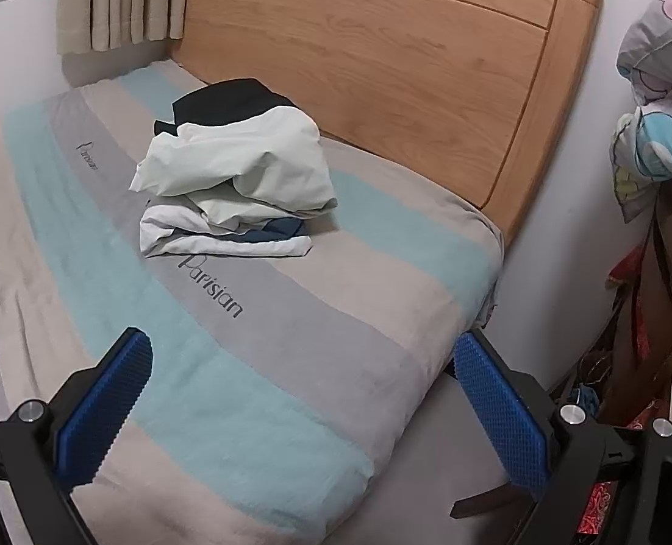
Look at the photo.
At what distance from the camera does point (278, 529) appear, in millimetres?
312 mm.
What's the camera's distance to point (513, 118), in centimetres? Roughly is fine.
That's 60 cm.
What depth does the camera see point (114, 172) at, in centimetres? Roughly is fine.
69 cm from the camera.
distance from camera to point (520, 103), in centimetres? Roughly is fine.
58 cm or so.
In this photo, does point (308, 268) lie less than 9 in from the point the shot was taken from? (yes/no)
No.
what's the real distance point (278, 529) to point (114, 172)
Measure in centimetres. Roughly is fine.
Around 75 cm.
